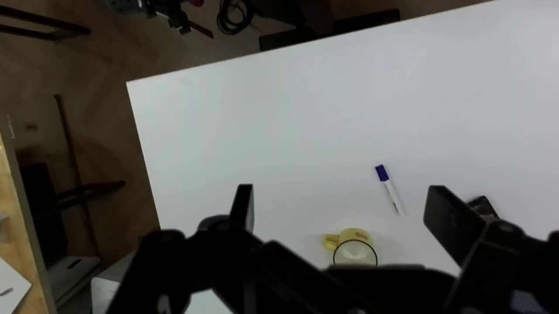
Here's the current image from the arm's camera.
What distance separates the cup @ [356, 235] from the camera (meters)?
0.74
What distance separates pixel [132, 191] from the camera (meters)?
1.89
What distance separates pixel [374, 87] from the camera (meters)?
0.72
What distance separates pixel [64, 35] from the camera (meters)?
1.77
